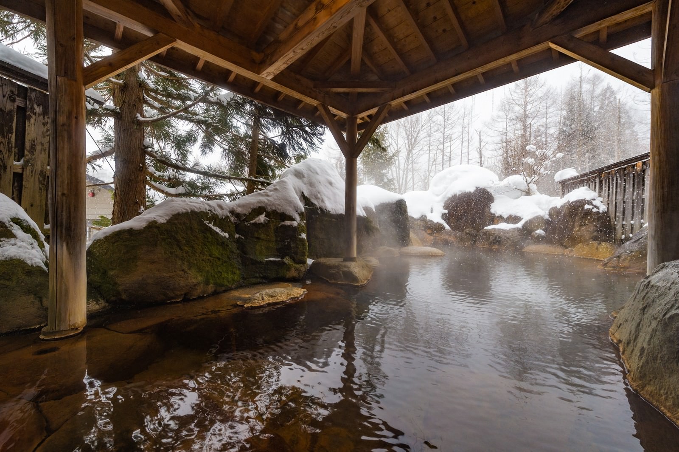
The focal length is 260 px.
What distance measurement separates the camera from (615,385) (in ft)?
6.23

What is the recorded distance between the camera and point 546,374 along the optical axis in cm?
205

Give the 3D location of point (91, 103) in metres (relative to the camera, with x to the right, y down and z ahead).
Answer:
(-4.27, -2.11, 4.49)

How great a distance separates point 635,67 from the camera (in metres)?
2.88

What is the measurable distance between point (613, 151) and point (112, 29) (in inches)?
1110

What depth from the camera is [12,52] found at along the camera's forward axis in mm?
3377

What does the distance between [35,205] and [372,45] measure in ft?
17.4

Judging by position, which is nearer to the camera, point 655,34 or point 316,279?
point 655,34

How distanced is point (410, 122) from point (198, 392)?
86.1 ft

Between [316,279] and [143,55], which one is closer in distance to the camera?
[143,55]

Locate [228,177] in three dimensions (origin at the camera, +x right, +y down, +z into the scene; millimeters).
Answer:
(-2547, -1101, 5961)

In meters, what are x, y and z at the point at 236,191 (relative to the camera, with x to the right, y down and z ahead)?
(-2.67, -0.90, 6.76)

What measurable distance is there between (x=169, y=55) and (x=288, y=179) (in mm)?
2898

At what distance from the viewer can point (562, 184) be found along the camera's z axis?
12.2 meters

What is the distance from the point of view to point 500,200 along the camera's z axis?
14.3 metres

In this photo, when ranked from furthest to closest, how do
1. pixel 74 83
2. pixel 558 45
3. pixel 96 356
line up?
pixel 558 45
pixel 74 83
pixel 96 356

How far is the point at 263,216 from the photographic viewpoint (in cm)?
491

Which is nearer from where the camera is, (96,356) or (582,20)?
(96,356)

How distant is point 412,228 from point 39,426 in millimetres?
14110

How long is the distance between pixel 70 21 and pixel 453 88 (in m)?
5.03

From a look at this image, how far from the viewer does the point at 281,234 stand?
502cm

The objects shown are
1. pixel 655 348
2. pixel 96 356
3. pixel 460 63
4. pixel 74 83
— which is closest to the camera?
pixel 655 348

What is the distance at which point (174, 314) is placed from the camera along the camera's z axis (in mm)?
3129
